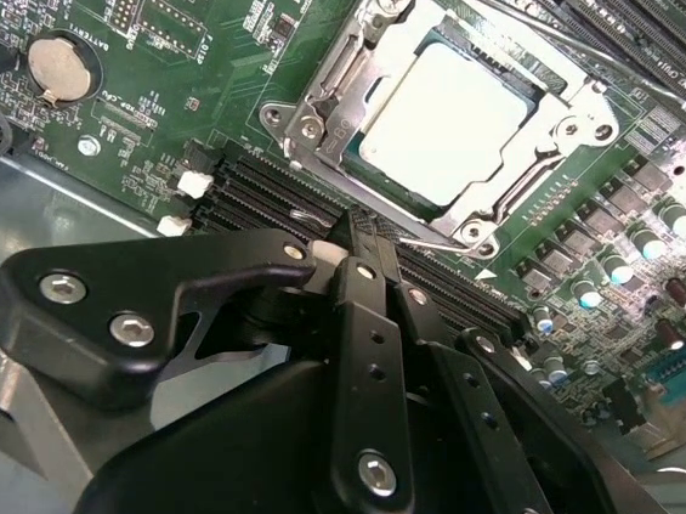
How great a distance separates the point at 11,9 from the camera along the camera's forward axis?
5.83 inches

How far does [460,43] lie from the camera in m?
0.143

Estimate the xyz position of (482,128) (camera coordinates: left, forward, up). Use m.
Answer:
(-0.044, 0.155, 0.041)

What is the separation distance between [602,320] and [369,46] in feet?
0.487

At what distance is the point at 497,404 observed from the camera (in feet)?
0.297

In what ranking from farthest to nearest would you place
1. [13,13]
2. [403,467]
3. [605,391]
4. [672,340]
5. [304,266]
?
[605,391]
[672,340]
[13,13]
[304,266]
[403,467]

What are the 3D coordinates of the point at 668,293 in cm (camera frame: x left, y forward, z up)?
(-13.0, 19.4, -1.5)

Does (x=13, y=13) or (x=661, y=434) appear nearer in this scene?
(x=13, y=13)

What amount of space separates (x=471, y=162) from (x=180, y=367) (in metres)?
0.115

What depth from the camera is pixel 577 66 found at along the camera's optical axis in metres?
0.149

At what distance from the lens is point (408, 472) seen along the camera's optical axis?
0.065 metres

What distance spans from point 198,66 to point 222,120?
0.019 metres

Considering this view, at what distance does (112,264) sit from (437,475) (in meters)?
0.063

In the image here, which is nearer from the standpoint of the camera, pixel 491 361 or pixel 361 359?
pixel 361 359

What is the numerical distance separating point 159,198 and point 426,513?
154 millimetres

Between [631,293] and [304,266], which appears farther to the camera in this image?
[631,293]

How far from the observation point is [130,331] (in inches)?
2.69

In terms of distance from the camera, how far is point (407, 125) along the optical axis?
0.155m

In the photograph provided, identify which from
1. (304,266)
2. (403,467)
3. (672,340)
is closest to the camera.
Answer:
(403,467)

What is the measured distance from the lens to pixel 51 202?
0.169 meters

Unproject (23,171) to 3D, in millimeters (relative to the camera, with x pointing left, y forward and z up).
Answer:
(116, 170, 31)

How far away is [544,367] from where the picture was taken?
0.219 m

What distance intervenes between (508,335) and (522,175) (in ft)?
0.235
